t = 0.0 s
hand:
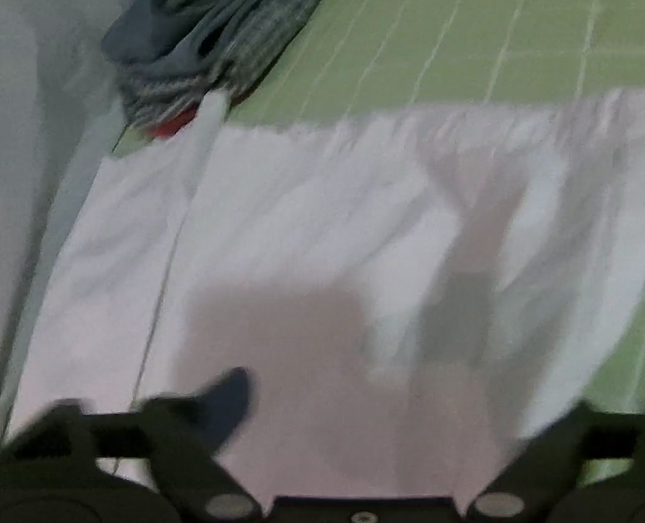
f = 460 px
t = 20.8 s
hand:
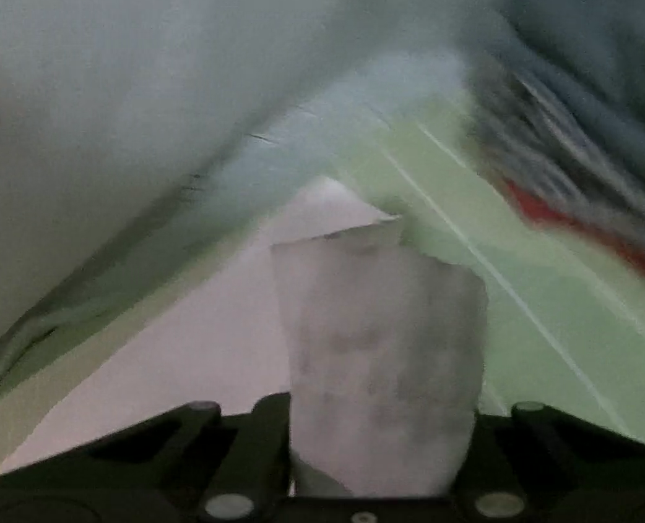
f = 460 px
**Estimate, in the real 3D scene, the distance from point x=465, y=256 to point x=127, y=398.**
~23.6 cm

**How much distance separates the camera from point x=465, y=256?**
~23.7 cm

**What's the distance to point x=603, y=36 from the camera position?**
~16.5 cm

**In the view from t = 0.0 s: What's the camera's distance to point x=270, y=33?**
~35.1 cm

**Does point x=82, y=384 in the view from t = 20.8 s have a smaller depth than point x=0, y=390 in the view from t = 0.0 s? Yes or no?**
yes

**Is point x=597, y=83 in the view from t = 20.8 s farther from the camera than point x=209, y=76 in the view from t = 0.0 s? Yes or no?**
no

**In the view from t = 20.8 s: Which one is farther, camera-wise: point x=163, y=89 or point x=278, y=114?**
point x=278, y=114

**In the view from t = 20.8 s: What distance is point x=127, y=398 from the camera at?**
~28.5 cm

